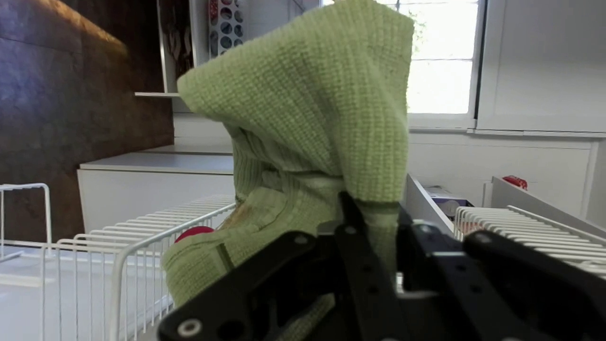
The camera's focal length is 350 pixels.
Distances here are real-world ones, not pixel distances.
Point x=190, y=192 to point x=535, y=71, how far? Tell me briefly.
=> roughly 1.46 m
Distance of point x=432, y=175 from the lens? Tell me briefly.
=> About 1.60 m.
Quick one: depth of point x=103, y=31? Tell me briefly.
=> Looks like 1.22 m.
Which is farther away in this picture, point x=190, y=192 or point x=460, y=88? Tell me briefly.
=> Farther: point x=460, y=88
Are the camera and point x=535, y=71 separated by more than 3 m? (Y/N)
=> N
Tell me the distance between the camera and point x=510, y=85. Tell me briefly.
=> Its depth is about 1.48 m.
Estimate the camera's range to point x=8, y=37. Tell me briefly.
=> About 0.91 m.
